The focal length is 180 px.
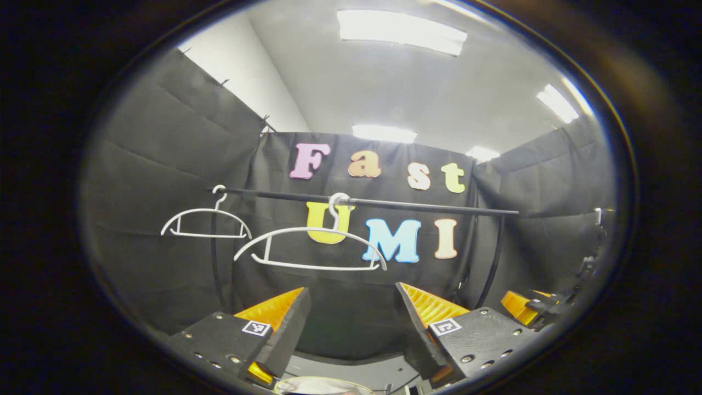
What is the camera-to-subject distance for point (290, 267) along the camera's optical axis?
0.983m

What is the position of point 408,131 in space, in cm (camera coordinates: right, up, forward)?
(104.9, 140.7, 287.2)

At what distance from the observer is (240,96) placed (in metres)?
1.054

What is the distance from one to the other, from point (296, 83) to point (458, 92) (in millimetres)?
2417

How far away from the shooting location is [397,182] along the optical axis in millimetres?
1118

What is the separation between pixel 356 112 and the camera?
2.676m

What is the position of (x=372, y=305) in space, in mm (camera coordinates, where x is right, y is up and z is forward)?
(128, -738, 881)

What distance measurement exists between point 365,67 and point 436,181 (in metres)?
2.087

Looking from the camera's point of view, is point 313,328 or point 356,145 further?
point 356,145

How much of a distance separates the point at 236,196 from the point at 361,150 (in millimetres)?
1014

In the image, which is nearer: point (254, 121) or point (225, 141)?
point (225, 141)

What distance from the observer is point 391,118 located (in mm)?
2680

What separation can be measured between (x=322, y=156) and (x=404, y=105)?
79.32 inches

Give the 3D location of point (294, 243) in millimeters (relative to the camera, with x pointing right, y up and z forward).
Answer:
(-368, -325, 1070)

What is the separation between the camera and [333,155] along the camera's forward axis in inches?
49.79

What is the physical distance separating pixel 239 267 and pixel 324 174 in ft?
3.264

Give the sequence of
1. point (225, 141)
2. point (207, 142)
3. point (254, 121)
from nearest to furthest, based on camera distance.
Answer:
1. point (207, 142)
2. point (225, 141)
3. point (254, 121)

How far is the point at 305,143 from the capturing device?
4.265 feet

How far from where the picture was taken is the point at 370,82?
1999 millimetres

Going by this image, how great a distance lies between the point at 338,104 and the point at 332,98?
0.572 ft

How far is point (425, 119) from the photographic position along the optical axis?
248.0cm

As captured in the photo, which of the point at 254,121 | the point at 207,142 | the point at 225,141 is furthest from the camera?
the point at 254,121
